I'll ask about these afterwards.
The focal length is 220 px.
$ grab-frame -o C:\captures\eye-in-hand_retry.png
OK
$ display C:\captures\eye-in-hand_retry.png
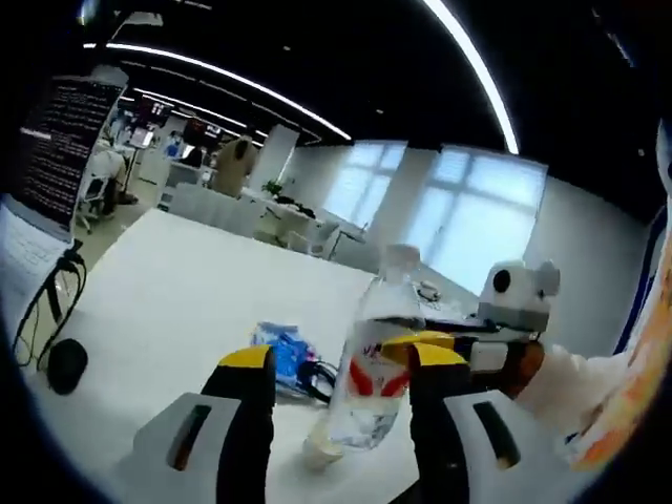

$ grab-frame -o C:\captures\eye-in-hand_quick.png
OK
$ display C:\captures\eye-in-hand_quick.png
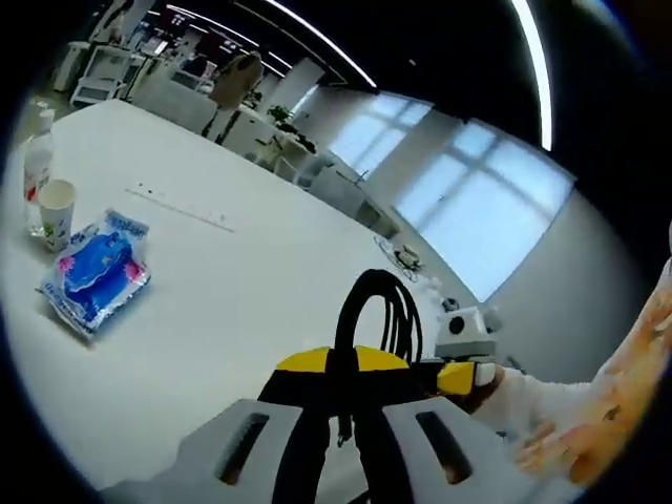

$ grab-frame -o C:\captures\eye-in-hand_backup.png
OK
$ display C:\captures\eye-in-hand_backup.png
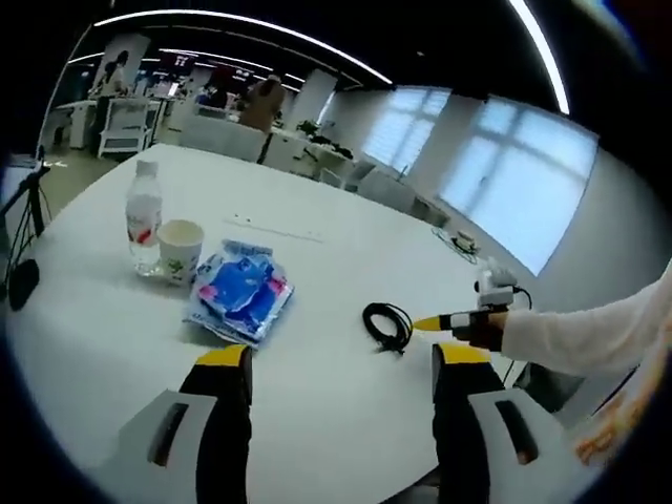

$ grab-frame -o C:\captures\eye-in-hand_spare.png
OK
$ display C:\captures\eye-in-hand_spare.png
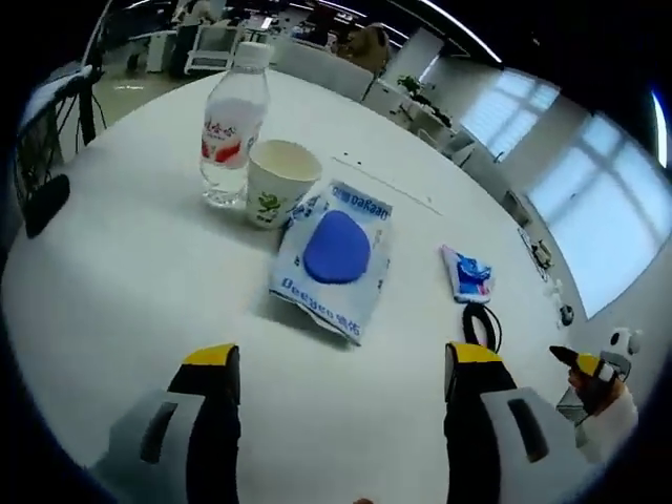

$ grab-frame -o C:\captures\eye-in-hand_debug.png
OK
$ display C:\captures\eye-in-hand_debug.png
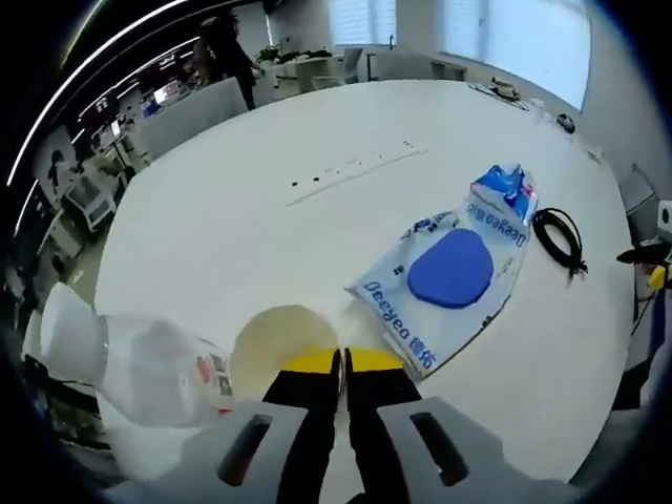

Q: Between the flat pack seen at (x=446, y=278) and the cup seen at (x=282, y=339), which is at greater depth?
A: the flat pack
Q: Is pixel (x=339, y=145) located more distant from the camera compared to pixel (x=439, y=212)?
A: yes
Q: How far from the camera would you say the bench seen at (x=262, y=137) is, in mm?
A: approx. 453 mm
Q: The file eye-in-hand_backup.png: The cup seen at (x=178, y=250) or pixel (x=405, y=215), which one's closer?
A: the cup seen at (x=178, y=250)
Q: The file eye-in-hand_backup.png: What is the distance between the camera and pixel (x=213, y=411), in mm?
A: approx. 51 mm
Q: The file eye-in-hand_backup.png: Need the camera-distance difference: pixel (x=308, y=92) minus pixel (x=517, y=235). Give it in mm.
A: approx. 2906 mm
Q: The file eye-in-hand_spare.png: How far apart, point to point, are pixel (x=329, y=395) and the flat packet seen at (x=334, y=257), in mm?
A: approx. 144 mm
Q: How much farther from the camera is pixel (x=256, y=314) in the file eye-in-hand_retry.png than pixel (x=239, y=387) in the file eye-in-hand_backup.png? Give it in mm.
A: 466 mm
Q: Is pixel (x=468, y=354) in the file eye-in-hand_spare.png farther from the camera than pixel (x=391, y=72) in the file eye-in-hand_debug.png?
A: no
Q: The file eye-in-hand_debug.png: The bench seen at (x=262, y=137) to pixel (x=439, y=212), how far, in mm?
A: approx. 426 mm
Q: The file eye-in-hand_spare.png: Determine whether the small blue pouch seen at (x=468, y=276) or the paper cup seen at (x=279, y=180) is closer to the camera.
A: the paper cup
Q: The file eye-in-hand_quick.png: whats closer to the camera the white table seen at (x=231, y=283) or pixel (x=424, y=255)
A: the white table seen at (x=231, y=283)
